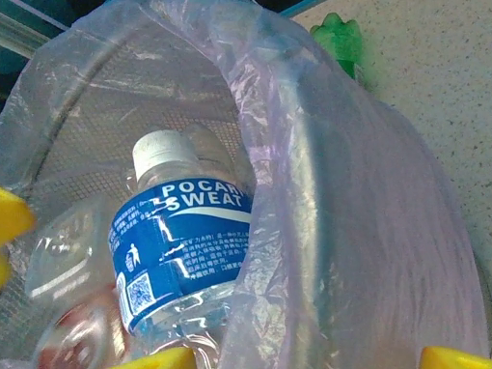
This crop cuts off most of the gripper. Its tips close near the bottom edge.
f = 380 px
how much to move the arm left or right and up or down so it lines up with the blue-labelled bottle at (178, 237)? For a straight-on approach to the blue-labelled bottle at (178, 237), shift the end effector 1.8 inches to the left and 0.3 inches up.
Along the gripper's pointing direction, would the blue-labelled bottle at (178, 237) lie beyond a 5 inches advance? no
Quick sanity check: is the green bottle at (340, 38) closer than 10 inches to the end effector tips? no
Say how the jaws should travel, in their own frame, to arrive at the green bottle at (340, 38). Using the gripper's own axes, the move from the fingertips to the green bottle at (340, 38) is 1.5 inches to the right, 2.9 inches up and 15.4 inches forward.
